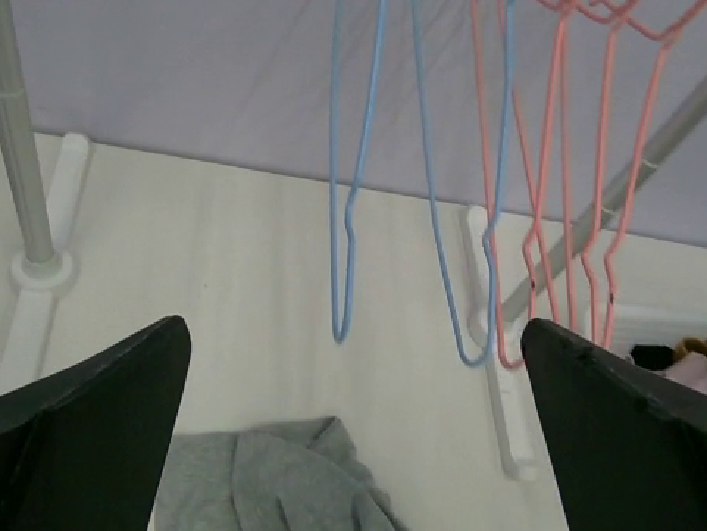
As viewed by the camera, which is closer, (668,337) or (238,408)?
(238,408)

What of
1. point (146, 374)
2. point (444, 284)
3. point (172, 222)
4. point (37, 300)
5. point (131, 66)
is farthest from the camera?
point (444, 284)

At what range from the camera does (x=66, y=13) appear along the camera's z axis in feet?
1.853

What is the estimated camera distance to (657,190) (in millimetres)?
823

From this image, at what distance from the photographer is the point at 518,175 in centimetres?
78.7

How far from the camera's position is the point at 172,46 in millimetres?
600

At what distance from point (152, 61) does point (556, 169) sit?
53.1cm

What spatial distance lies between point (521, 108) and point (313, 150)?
0.262 meters

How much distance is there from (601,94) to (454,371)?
1.219ft

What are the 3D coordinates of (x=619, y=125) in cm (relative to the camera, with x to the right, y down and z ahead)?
(33.7, -17.7, 71.1)

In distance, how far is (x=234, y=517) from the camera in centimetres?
52.6

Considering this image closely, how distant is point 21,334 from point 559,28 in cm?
61.2

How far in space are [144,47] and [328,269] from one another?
1.043 ft

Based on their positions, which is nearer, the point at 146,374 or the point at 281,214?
the point at 146,374

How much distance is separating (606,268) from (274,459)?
49.8 centimetres

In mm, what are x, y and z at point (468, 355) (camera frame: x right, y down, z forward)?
(139, 109, 694)

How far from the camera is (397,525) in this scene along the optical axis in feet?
1.828

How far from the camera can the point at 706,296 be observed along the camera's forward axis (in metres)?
0.878

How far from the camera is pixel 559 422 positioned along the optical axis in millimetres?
124

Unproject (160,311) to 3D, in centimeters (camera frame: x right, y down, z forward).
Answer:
(-20.4, 4.8, 61.4)

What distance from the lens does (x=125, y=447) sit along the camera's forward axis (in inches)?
4.36

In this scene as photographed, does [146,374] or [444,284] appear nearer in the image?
[146,374]

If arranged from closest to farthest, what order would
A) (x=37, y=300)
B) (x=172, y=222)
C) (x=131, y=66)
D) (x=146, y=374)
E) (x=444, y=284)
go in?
1. (x=146, y=374)
2. (x=37, y=300)
3. (x=131, y=66)
4. (x=172, y=222)
5. (x=444, y=284)
